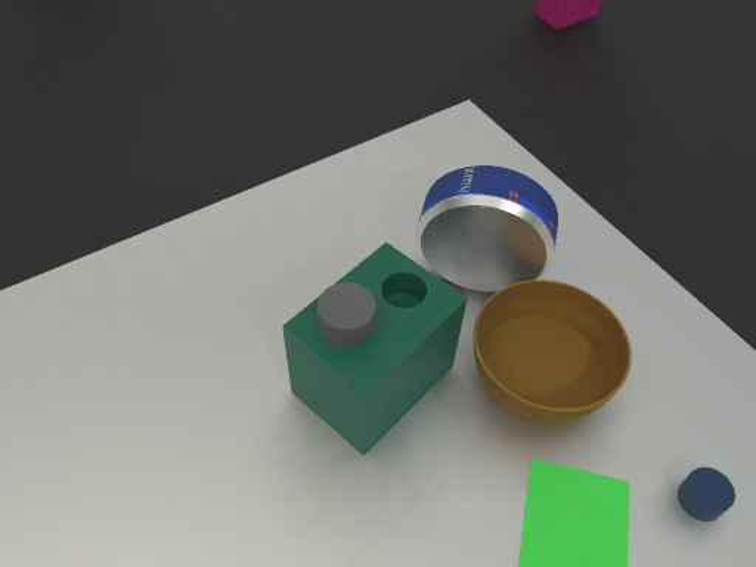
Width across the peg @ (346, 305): 0.029 m
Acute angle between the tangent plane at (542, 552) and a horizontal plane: 0°
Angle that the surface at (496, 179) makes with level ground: 1°
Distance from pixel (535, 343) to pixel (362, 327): 0.138 m
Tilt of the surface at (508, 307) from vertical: 14°
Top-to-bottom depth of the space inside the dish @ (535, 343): 0.028 m
